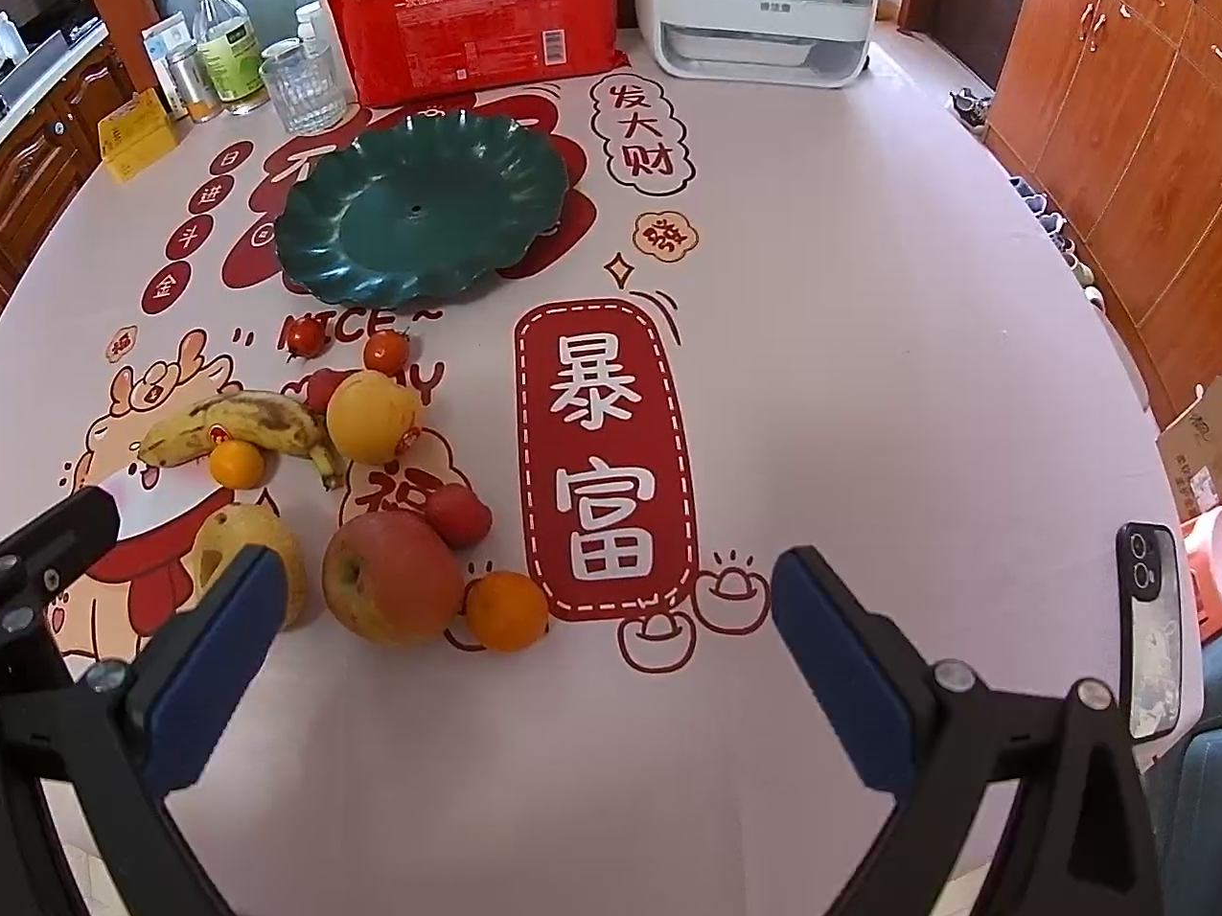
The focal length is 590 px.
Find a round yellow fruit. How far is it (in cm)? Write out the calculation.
Location: (369, 419)
Endpoints: (346, 457), (393, 379)
Apparent size = sqrt((393 - 346)**2 + (457 - 379)**2) = 91 px
True size ~ 5.1 cm
Depth = focal length * true size / apparent size = 590 * 5.1 / 91 = 33.1 cm
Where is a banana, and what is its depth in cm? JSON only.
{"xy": [267, 419], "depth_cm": 32.8}
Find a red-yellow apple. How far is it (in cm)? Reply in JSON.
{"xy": [390, 575], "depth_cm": 24.5}
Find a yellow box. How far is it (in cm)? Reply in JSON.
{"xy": [134, 134], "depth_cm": 57.0}
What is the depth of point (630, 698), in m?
0.252
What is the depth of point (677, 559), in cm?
29.0
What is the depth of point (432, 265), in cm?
41.8
